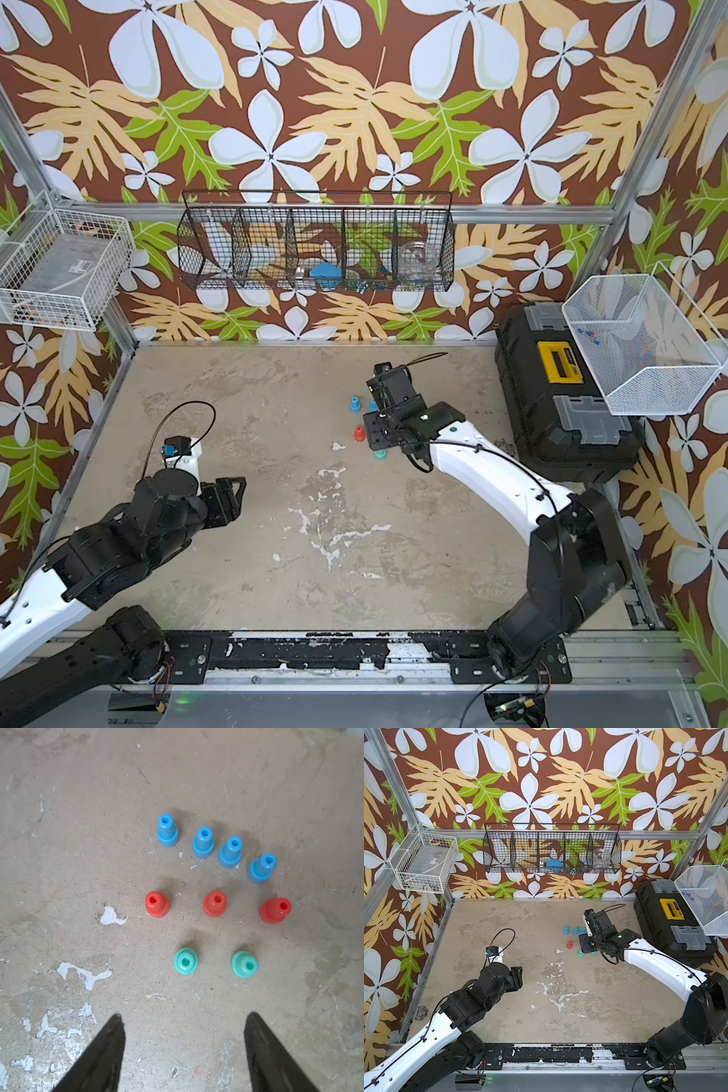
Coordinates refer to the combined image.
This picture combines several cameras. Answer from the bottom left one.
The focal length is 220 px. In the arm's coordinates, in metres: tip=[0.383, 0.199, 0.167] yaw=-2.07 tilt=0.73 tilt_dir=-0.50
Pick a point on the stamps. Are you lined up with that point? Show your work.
Stamps: at (214, 904)
Where the gripper would land if it went straight down: (184, 988)
Error right in the image ≈ 0.031 m
Error up in the image ≈ 0.079 m
Image right, in the arm's axes = (cos(yaw), sin(yaw)) = (cos(-2.07), sin(-2.07)) = (-0.479, -0.878)
Image up, in the arm's axes = (-sin(yaw), cos(yaw)) = (0.878, -0.479)
Move = error right * image right + error up * image up = 0.031 * (-0.479, -0.878) + 0.079 * (0.878, -0.479) = (0.055, -0.065) m
New position = tip + move = (0.383, 0.199) + (0.055, -0.065) = (0.438, 0.134) m
Length of the move = sqrt(0.055^2 + (-0.065)^2) = 0.085 m
Lined up (within 0.02 m)? 0.085 >= 0.02, so no
